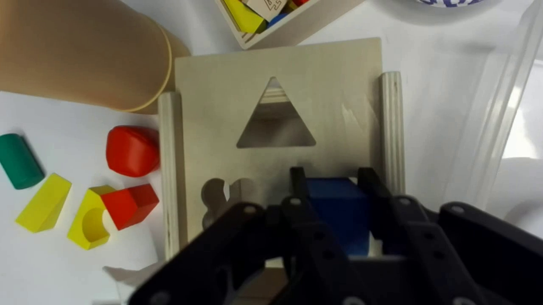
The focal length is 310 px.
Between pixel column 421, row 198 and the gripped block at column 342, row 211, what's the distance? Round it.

18 centimeters

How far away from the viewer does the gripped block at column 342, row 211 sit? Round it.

15 centimeters

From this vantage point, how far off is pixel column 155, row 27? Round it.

27 centimeters

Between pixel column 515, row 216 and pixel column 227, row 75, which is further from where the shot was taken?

pixel column 515, row 216

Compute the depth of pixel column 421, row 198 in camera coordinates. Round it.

30 centimeters

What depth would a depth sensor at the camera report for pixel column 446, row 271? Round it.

8 centimeters

